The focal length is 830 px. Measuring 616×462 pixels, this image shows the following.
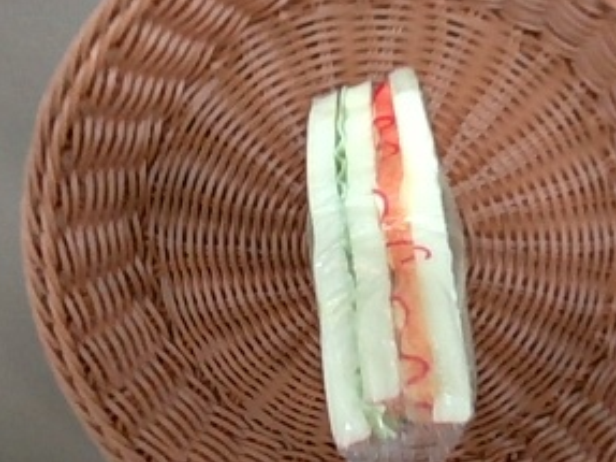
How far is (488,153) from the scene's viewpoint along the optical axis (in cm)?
35.3

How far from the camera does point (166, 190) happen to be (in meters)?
0.385

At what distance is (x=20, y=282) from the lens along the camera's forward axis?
0.414 m

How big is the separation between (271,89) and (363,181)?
0.296 feet

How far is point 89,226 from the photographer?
367mm

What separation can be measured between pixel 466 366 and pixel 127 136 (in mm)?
182

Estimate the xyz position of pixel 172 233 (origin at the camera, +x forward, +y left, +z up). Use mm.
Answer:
(389, 61, -1)

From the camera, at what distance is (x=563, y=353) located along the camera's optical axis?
365mm

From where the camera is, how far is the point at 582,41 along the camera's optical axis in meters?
0.329

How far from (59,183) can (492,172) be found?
0.590 feet

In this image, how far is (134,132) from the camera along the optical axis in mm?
370

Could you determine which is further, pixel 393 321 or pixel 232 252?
pixel 232 252

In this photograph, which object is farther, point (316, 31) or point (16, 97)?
point (16, 97)

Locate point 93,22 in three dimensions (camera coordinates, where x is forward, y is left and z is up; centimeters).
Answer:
(33.2, 8.2, 8.0)

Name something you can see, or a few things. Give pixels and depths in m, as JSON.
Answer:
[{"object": "sandwich", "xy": [389, 258], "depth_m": 0.283}, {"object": "basket", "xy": [149, 258], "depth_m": 0.394}]

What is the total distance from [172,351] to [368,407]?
0.505ft

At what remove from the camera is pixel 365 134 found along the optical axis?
309 mm

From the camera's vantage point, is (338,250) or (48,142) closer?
(338,250)
